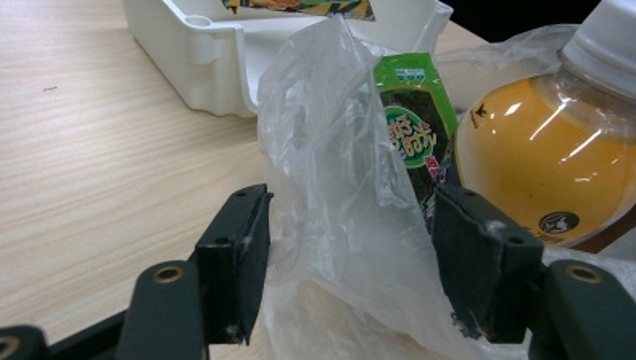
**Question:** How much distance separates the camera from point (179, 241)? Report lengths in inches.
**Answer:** About 7.8 in.

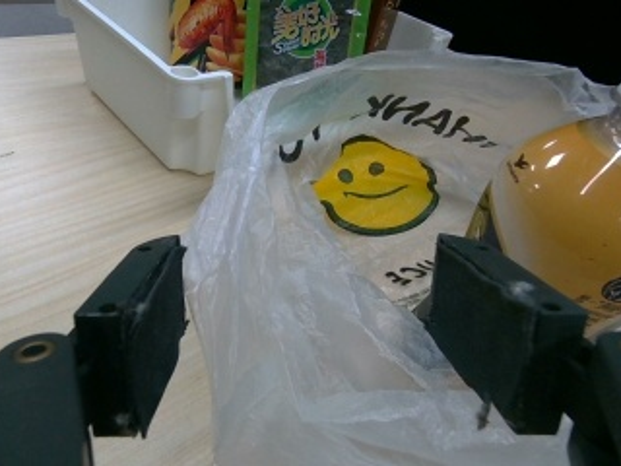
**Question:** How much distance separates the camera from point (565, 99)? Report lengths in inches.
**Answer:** About 10.4 in.

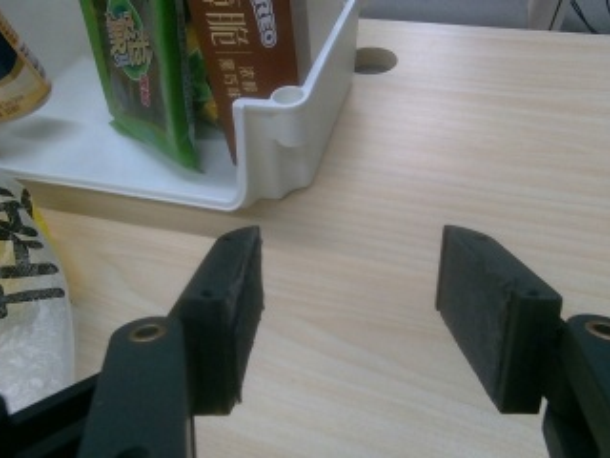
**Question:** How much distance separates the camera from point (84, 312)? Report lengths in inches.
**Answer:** About 9.1 in.

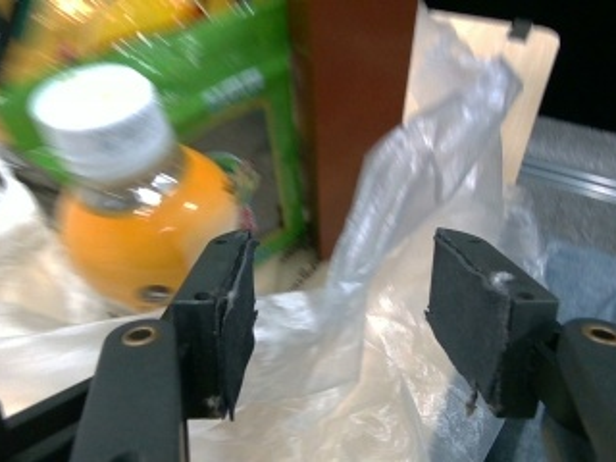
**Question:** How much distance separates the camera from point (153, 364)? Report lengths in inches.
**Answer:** About 2.4 in.

